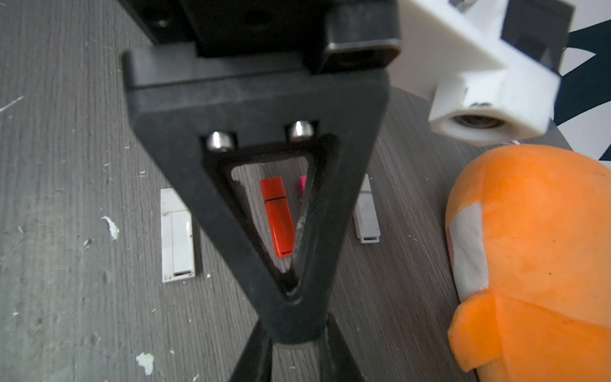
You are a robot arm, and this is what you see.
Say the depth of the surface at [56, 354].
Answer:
12.7 cm.
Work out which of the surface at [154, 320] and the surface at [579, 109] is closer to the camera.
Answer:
The surface at [154, 320].
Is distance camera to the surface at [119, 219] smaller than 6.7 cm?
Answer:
No.
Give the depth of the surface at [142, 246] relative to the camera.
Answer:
15.5 cm.
